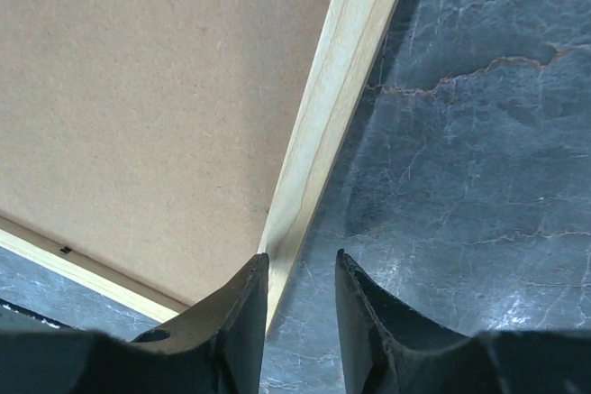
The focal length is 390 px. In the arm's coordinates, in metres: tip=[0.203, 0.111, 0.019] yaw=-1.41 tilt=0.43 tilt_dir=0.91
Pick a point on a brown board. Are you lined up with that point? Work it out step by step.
Brown board: pixel (112, 107)
Going straight down, the gripper lands at: (312, 239)
Error right in the picture ≈ -0.076 m
Error up in the picture ≈ 0.051 m
Picture right, in the arm's axes = (cos(yaw), sin(yaw)) = (cos(-1.41), sin(-1.41)) = (0.160, -0.987)
Picture up, in the arm's axes = (-sin(yaw), cos(yaw)) = (0.987, 0.160)
Move = error right × picture right + error up × picture up = -0.076 × (0.160, -0.987) + 0.051 × (0.987, 0.160) = (0.038, 0.083) m
New position = tip + move = (0.203, 0.111) + (0.038, 0.083) = (0.241, 0.194) m
Length of the move = √(0.038² + 0.083²) = 0.091 m
Lined up (within 0.02 m)? 0.091 ≥ 0.02, so no
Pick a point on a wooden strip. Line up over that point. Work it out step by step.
Wooden strip: pixel (356, 22)
Going straight down, the gripper lands at: (312, 239)
Error right in the picture ≈ 0.015 m
Error up in the picture ≈ 0.083 m
Picture right, in the arm's axes = (cos(yaw), sin(yaw)) = (cos(-1.41), sin(-1.41)) = (0.160, -0.987)
Picture up, in the arm's axes = (-sin(yaw), cos(yaw)) = (0.987, 0.160)
Move = error right × picture right + error up × picture up = 0.015 × (0.160, -0.987) + 0.083 × (0.987, 0.160) = (0.084, -0.002) m
New position = tip + move = (0.203, 0.111) + (0.084, -0.002) = (0.287, 0.109) m
Length of the move = √(0.084² + (-0.002)²) = 0.084 m
Already lined up (within 0.02 m)? 0.084 ≥ 0.02, so no
